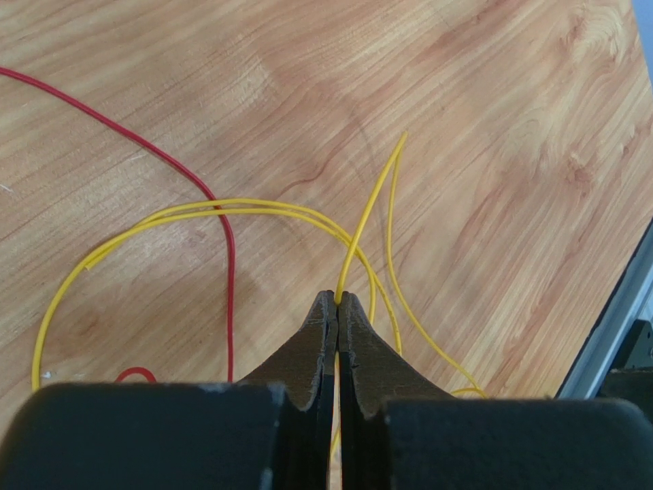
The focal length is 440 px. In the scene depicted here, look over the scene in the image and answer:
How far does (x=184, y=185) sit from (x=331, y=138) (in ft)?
0.23

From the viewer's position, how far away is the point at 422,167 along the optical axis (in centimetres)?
23.2

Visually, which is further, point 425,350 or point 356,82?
point 425,350

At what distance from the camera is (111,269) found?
5.96 inches

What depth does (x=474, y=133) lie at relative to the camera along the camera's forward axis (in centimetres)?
25.5

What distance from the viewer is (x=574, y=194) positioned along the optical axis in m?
0.32

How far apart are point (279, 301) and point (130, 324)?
2.30 inches

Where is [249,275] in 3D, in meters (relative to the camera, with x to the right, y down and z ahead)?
(-0.031, 0.013, 0.180)

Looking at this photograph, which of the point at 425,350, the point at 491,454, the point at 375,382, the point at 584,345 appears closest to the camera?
the point at 491,454

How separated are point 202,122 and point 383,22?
0.353 feet

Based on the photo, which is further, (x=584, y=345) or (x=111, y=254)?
(x=584, y=345)

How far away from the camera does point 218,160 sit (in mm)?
171

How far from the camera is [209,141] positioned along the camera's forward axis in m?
0.17

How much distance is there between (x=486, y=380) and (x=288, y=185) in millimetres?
181

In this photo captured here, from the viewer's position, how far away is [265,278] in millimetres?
184

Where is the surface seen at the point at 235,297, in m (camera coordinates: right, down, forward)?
(-0.036, 0.021, 0.177)

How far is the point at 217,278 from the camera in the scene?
0.565 ft

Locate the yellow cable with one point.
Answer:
[194,216]
